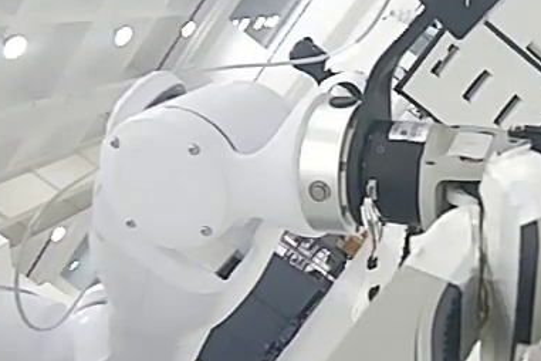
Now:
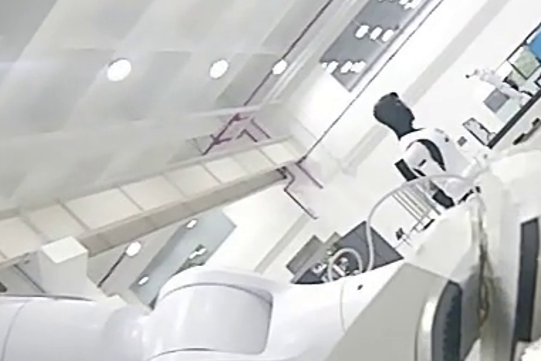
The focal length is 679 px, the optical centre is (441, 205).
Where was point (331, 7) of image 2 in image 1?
out of view
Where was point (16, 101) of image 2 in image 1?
out of view
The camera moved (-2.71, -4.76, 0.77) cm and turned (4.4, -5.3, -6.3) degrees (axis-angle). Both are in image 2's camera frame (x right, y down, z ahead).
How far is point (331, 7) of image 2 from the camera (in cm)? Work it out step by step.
Same point in image 1: out of view, so can't triangulate
Depth by eye ≈ 659.6 cm
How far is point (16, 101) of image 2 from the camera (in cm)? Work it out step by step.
Same point in image 1: out of view, so can't triangulate
Depth by eye ≈ 460.7 cm
